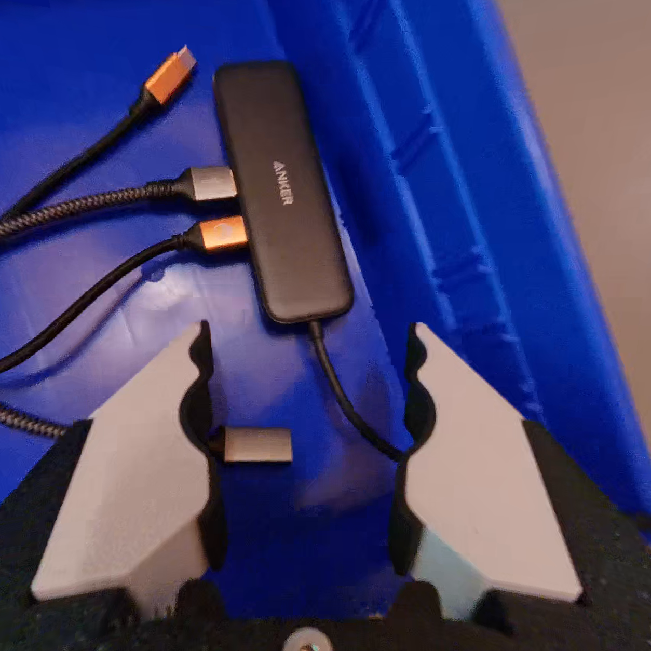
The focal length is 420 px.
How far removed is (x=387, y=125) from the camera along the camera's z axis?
166 mm

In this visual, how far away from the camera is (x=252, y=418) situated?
184 mm

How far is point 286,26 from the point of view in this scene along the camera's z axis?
8.21 inches

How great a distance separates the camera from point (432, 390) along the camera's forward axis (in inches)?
3.96

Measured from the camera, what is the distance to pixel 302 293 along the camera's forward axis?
0.18m

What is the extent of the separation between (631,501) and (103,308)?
0.20m

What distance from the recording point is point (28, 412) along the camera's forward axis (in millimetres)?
162

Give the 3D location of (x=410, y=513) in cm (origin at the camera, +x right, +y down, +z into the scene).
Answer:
(1.4, 3.3, 6.9)

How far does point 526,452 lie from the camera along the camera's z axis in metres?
0.08

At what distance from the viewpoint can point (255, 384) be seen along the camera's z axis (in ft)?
0.61

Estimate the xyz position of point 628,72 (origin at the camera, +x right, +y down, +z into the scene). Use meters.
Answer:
(0.181, -0.148, 0.276)

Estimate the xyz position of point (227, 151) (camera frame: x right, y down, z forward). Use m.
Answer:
(-0.044, -0.075, 0.192)

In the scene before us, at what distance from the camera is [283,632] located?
48 mm
